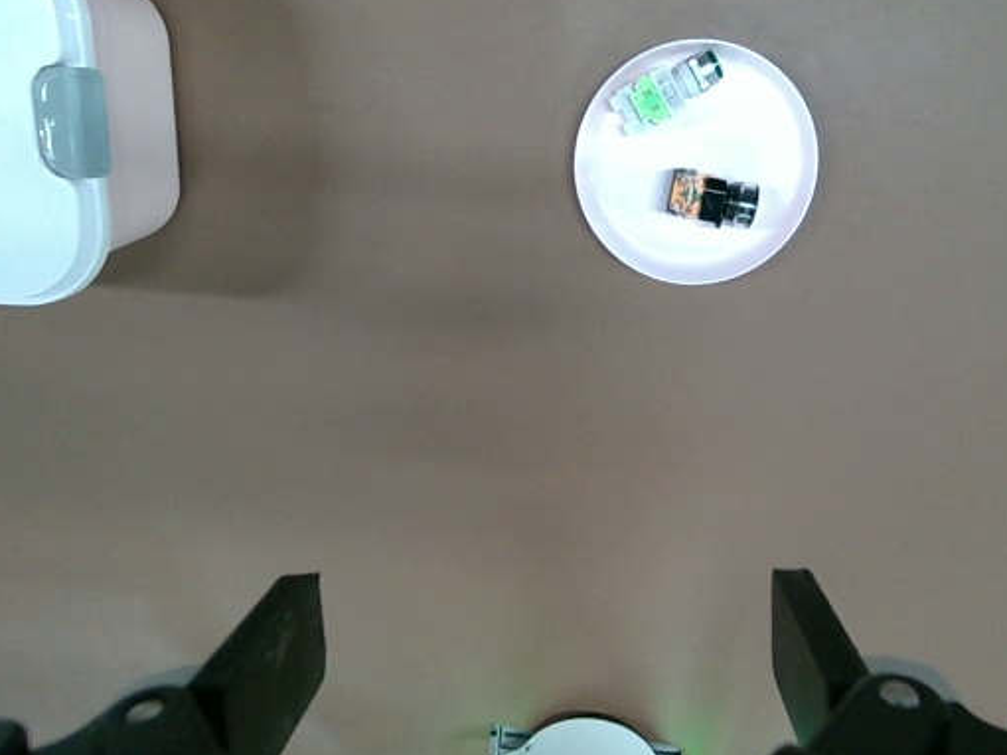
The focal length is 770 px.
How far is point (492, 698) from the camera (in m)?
0.74
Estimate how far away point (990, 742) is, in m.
0.10
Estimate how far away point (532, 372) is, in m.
0.65
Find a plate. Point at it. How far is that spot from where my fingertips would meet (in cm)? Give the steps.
Where the fingertips would meet: at (546, 586), depth ~ 16.4 cm
Plate: at (747, 131), depth ~ 58.2 cm
Ahead = object depth - fingertip depth = 58.2 - 16.4 = 41.8 cm
Right of the fingertips ~ 12.5 cm
Down from the fingertips ~ -19.4 cm
Straight-line distance = sqrt(ahead**2 + right**2 + down**2) = sqrt(41.8**2 + 12.5**2 + (-19.4)**2) = 47.7 cm
